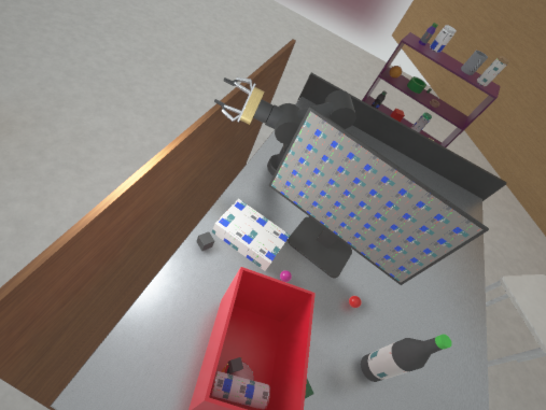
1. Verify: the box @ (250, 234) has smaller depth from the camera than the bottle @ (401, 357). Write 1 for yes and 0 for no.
0
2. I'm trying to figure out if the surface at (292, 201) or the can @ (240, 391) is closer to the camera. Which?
the can @ (240, 391)
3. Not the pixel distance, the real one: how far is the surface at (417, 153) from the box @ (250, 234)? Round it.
1.14 m
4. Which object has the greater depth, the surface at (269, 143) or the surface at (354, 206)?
the surface at (269, 143)
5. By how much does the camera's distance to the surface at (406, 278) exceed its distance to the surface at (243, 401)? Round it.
0.35 m
